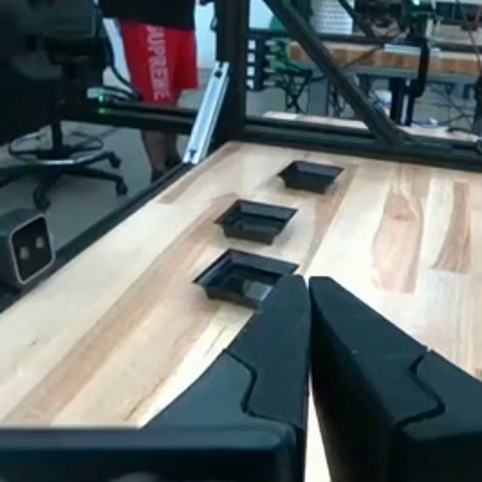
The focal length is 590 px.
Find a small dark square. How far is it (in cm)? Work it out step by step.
Location: (309, 176)
Opposite edges: (282, 172), (332, 180)
Size in the image = √((332 - 282)² + (180 - 172)²) = 51 px
True size ≈ 6.0 cm
Distance = focal length × true size / size in the image = 590 × 6.0 / 51 = 69.4 cm
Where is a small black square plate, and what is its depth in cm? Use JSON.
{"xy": [241, 277], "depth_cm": 44.9}
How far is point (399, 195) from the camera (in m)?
0.660
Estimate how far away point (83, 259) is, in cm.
49.0
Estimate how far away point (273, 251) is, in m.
0.516
